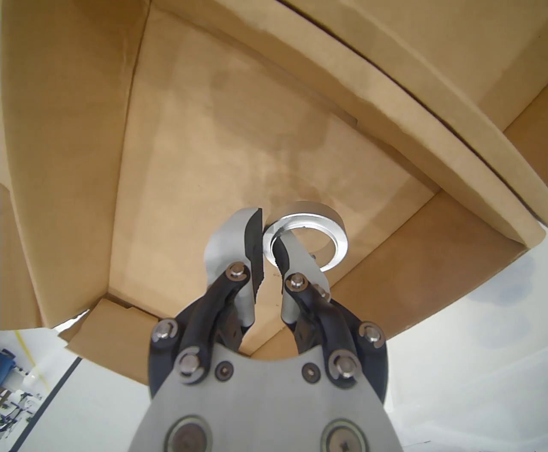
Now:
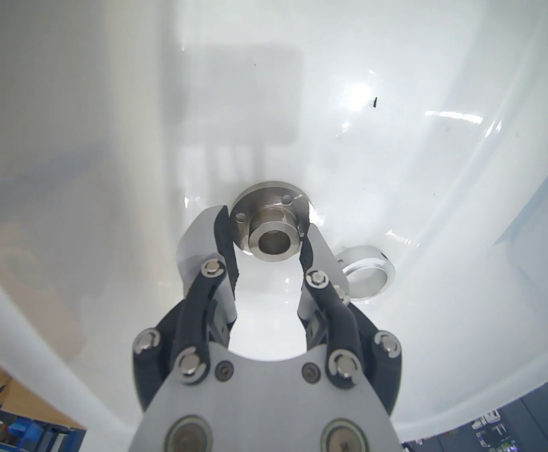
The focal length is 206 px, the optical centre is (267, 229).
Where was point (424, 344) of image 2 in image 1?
[470, 395]
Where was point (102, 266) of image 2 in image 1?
[413, 270]
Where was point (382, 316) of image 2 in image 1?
[473, 365]
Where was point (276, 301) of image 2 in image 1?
[424, 330]
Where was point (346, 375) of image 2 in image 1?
on the gripper
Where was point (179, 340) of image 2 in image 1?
on the gripper
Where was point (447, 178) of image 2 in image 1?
out of view
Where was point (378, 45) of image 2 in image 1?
out of view
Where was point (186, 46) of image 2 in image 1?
out of view
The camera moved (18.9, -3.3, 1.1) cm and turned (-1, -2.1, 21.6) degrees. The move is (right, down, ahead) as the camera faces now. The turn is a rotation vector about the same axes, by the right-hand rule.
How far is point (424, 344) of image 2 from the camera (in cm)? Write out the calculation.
Match in image 1: (470, 395)
Lens distortion: too large to triangulate
Depth by eye ≈ 25.5 cm
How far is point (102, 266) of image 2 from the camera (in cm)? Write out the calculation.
Match in image 1: (413, 270)
Lens distortion: too large to triangulate
Depth by eye ≈ 11.0 cm
